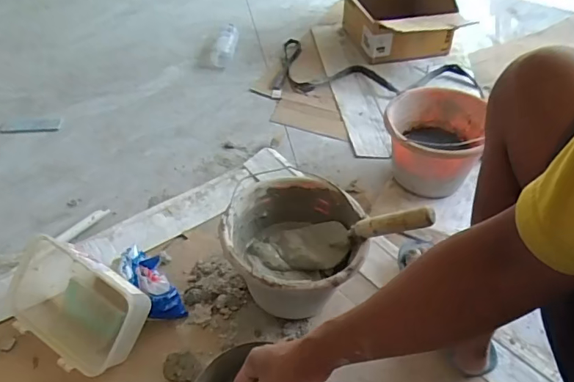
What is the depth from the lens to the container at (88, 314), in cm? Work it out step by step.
Edges: (15, 273), (135, 343)
True span parallel to the image plane: about 22.9 cm
Apparent span = sqrt((135 - 15)^2 + (343 - 273)^2) = 139 px
Focal length: about 450 px
Depth = focal length * true span / apparent span = 450 * 22.9 / 139 = 74.1 cm
